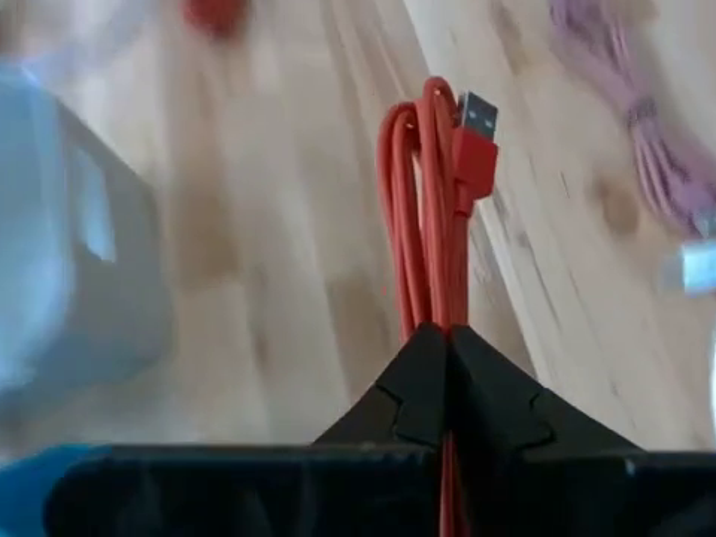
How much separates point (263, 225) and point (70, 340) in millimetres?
111

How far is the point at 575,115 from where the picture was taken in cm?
25.4

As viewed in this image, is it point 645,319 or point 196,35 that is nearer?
point 645,319

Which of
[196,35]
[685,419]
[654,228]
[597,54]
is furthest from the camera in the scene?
[196,35]

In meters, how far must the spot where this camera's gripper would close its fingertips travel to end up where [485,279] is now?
0.14

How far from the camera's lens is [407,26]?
11.82 inches

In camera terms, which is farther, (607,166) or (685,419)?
(607,166)

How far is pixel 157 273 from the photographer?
277 millimetres

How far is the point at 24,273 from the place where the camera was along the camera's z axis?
0.31m

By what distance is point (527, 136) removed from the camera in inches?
10.12

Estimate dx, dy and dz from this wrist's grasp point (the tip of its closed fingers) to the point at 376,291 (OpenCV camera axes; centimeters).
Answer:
(-1.0, -0.8, 14.3)

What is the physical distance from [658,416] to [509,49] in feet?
0.70

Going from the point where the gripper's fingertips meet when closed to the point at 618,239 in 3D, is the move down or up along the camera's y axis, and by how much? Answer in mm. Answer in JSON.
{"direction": "up", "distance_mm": 34}

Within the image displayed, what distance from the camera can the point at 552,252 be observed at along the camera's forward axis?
0.23 meters

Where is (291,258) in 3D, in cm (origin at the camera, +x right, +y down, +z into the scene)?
(-3.6, -0.5, 26.9)

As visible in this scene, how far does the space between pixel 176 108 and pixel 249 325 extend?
0.16 metres

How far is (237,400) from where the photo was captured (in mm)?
252

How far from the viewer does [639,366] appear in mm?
209

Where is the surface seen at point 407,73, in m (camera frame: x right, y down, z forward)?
(0.030, -0.117, 0.289)

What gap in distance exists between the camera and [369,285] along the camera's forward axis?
253mm

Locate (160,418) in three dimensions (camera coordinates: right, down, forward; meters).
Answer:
(-0.102, 0.078, 0.259)

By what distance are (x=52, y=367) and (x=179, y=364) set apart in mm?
61

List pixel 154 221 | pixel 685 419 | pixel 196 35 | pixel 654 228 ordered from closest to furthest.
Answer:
pixel 685 419 < pixel 654 228 < pixel 154 221 < pixel 196 35

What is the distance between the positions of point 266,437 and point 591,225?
0.19m

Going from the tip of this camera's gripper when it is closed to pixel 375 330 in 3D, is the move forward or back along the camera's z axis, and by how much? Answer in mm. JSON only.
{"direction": "forward", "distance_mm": 137}

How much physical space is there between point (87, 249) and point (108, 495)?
20.8 centimetres

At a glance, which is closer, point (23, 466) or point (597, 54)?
point (23, 466)
